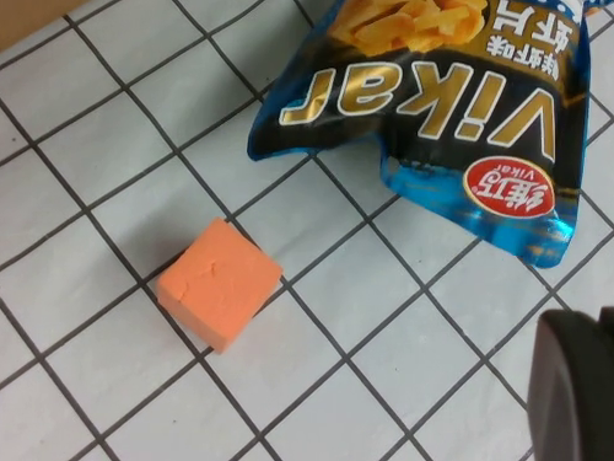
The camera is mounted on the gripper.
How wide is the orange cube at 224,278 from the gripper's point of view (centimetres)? 3.5 centimetres.
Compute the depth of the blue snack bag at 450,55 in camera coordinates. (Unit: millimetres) 315 millimetres.
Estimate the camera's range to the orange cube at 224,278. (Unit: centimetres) 28.1 centimetres.
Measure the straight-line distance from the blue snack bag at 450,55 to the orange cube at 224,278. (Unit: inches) 5.2 inches.
